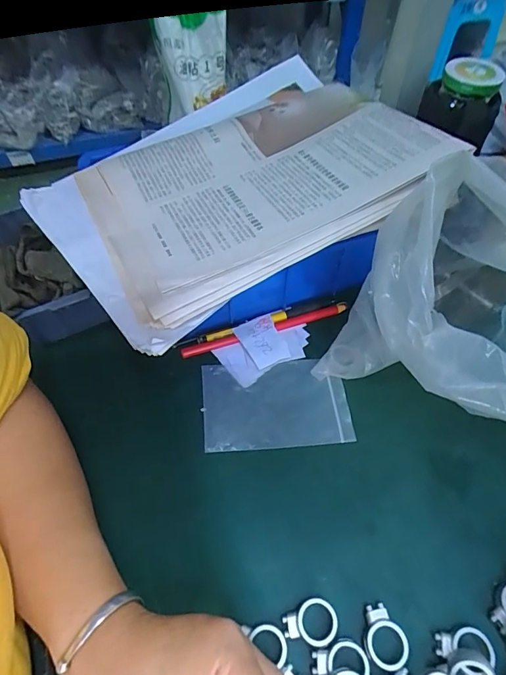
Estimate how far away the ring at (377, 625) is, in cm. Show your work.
Endpoints: (382, 603), (382, 670)
True size ≈ 4.3 cm
Size in pixels = 670 - 603 = 67 px
Focal length ≈ 410 px
Distance = focal length · true size / size in pixels = 410 · 4.3 / 67 = 26.3 cm
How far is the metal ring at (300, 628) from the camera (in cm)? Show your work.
Endpoints: (283, 622), (338, 622)
True size ≈ 3.6 cm
Size in pixels = 338 - 283 = 55 px
Distance = focal length · true size / size in pixels = 410 · 3.6 / 55 = 26.8 cm
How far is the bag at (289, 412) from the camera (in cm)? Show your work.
Endpoints: (201, 410), (347, 401)
True size ≈ 12.6 cm
Size in pixels = √((347 - 201)² + (410 - 401)²) = 146 px
Distance = focal length · true size / size in pixels = 410 · 12.6 / 146 = 35.4 cm
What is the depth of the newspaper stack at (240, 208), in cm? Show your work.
Endpoints: (129, 344), (463, 141)
True size ≈ 33.7 cm
Size in pixels = √((463 - 129)² + (344 - 141)²) = 391 px
Distance = focal length · true size / size in pixels = 410 · 33.7 / 391 = 35.3 cm
